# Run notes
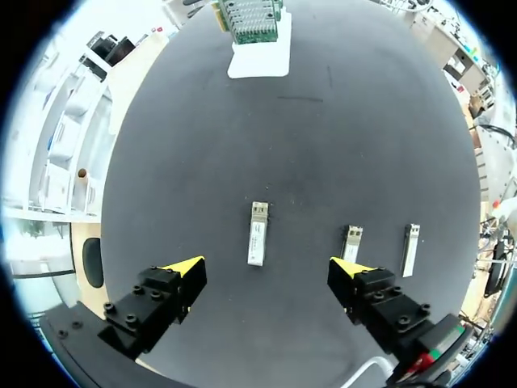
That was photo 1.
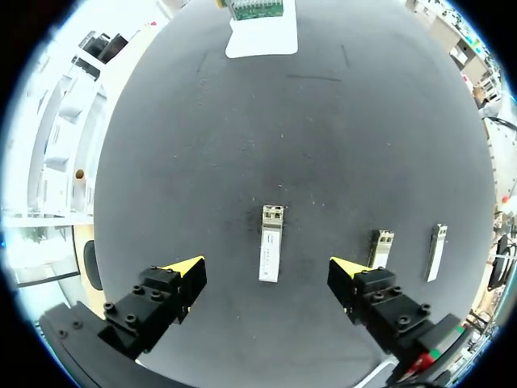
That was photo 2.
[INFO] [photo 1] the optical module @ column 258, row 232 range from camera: 6 inches
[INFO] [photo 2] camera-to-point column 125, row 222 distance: 6 inches
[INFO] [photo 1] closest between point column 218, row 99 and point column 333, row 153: Point column 333, row 153
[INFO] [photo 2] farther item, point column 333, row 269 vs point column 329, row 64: Point column 329, row 64
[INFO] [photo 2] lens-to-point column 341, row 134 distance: 5 inches
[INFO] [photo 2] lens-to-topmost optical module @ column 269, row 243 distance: 5 inches
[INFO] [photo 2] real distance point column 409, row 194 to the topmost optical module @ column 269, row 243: 5 inches
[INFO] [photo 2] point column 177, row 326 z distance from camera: 5 inches
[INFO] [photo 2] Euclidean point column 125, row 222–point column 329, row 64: 11 inches
